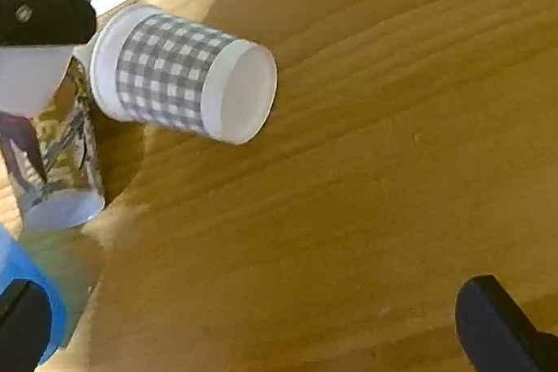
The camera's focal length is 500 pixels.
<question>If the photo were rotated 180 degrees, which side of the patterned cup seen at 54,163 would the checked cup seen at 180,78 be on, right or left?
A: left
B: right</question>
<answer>A</answer>
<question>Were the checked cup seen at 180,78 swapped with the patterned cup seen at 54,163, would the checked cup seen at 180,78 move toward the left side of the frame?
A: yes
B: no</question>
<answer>A</answer>
